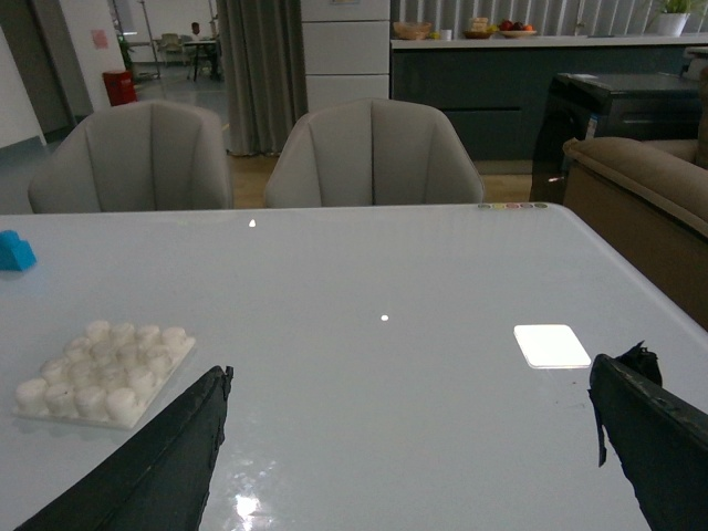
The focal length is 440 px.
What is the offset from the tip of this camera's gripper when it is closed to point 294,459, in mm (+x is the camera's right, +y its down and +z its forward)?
(-60, 143, 283)

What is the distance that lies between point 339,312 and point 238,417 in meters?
0.201

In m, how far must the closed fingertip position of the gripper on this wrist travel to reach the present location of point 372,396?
0.364

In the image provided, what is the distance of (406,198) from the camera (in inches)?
39.83

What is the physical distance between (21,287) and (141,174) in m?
0.457

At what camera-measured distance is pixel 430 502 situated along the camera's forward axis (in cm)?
34.8

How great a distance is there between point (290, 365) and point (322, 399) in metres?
0.064

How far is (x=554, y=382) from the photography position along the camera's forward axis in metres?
0.461

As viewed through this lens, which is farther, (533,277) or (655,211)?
(655,211)

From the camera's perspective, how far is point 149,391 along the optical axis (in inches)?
16.98

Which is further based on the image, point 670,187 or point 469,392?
point 670,187

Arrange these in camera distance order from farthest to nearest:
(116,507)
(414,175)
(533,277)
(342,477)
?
1. (414,175)
2. (533,277)
3. (342,477)
4. (116,507)

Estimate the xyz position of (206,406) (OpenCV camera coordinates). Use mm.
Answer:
(-29, 27, 87)

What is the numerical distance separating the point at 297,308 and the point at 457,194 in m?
0.510

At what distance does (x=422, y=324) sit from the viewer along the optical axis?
552 mm

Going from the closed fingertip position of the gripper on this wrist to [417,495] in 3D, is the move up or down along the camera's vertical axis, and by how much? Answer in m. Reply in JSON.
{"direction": "down", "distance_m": 0.159}

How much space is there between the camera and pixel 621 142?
1.465 m

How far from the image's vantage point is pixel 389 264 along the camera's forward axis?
688 mm

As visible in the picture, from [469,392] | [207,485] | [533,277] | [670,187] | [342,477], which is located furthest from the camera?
[670,187]

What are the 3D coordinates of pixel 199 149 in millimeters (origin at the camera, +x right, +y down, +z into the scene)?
(-338, -265, 960)

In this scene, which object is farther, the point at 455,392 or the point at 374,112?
the point at 374,112

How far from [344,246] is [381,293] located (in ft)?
0.520

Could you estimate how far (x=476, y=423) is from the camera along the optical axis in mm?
416

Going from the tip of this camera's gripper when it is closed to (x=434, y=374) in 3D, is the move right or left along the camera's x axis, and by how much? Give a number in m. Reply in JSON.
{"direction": "right", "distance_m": 0.078}

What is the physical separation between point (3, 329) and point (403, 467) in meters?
0.527

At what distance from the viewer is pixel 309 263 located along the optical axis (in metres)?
0.696

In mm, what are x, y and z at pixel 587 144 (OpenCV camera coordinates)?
(839, -455, 1571)
